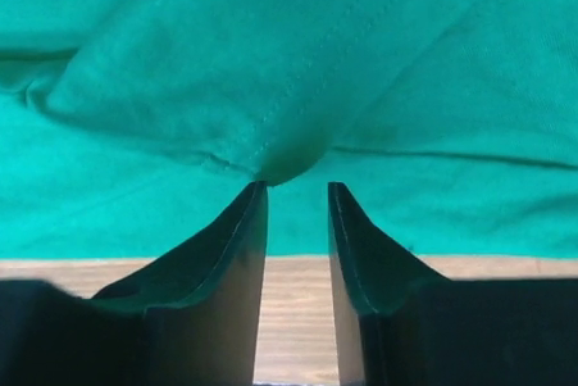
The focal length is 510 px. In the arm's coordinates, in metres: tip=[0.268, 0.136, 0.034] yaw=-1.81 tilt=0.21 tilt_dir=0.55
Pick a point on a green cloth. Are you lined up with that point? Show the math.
Green cloth: pixel (456, 16)
Going straight down, the gripper lands at: (303, 158)
Gap right in the image ≈ 0.038 m
Gap up in the image ≈ 0.051 m
Image right, in the arm's axes = (cos(yaw), sin(yaw)) = (cos(-1.81), sin(-1.81)) = (-0.237, -0.972)
Image up, in the arm's axes = (-sin(yaw), cos(yaw)) = (0.972, -0.237)
Move = gap right * image right + gap up * image up = 0.038 * (-0.237, -0.972) + 0.051 * (0.972, -0.237) = (0.041, -0.049) m
Goal = tip + move = (0.268, 0.136) + (0.041, -0.049) = (0.309, 0.087) m
Distance to move = sqrt(0.041^2 + (-0.049)^2) = 0.064 m
Lined up (within 0.02 m)? 0.064 >= 0.02, so no
